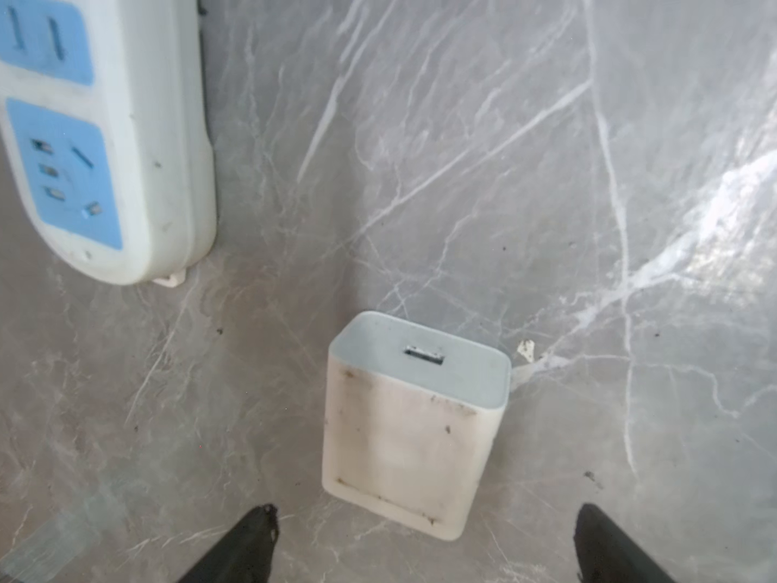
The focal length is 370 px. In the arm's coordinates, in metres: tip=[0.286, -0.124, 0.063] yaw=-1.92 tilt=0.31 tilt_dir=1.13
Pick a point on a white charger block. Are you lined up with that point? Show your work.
White charger block: pixel (417, 389)
Spot straight below the gripper: (444, 473)
Error right in the picture ~ -0.008 m
Error up in the picture ~ 0.027 m
Picture right, in the arm's axes = (cos(yaw), sin(yaw)) = (cos(-1.92), sin(-1.92)) = (-0.342, -0.940)
Picture up, in the arm's axes = (-sin(yaw), cos(yaw)) = (0.940, -0.342)
Move = error right * picture right + error up * picture up = -0.008 * (-0.342, -0.940) + 0.027 * (0.940, -0.342) = (0.028, -0.002) m
Goal = tip + move = (0.286, -0.124) + (0.028, -0.002) = (0.314, -0.126) m
Distance to move = sqrt(0.028**2 + (-0.002)**2) = 0.028 m
Lined up (within 0.02 m)? 0.028 >= 0.02, so no
